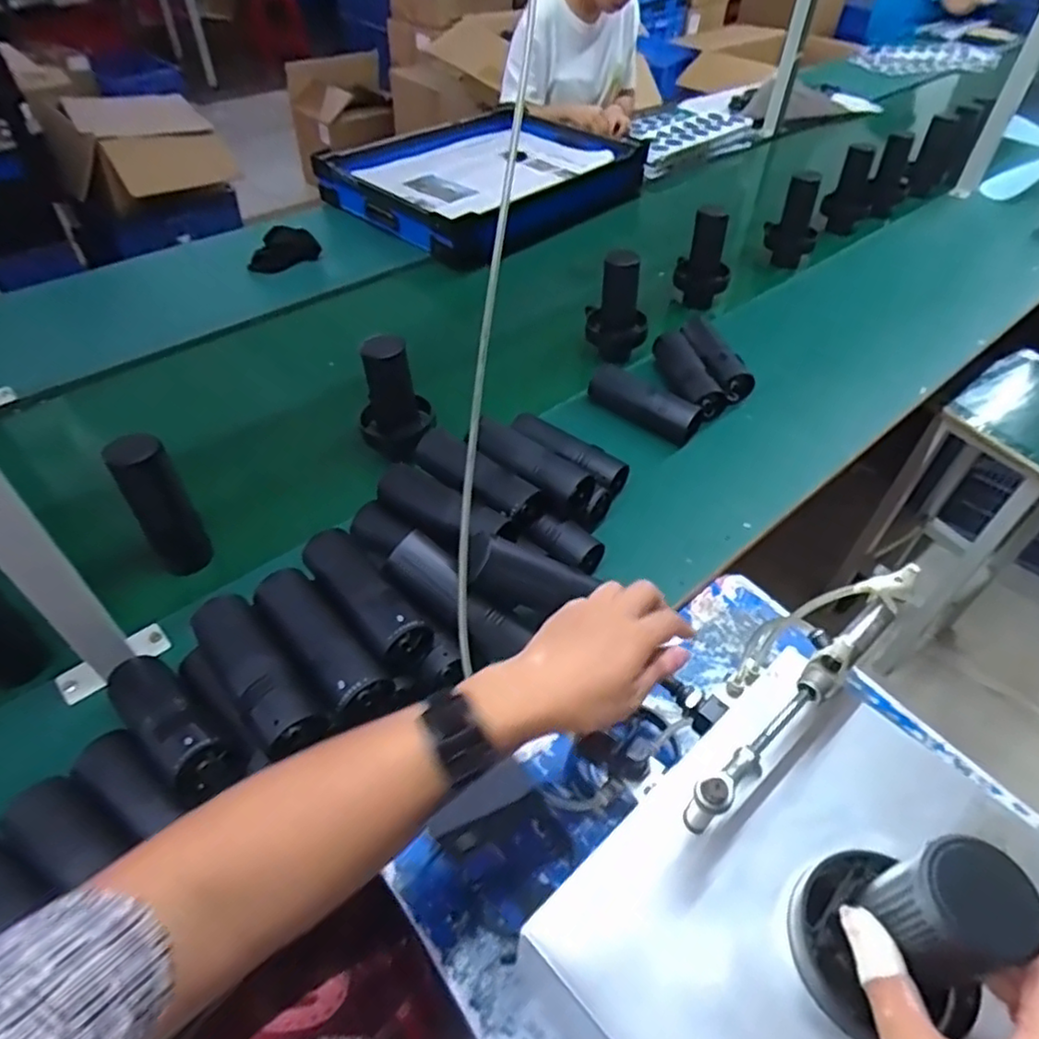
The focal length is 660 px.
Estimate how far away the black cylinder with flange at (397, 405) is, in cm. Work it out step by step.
Edges: (395, 335), (395, 460)
Real size ≈ 15.6 cm
Size in the image = 460 - 335 = 125 px
Depth = focal length × real size / size in the image = 660 × 15.6 / 125 = 82.4 cm
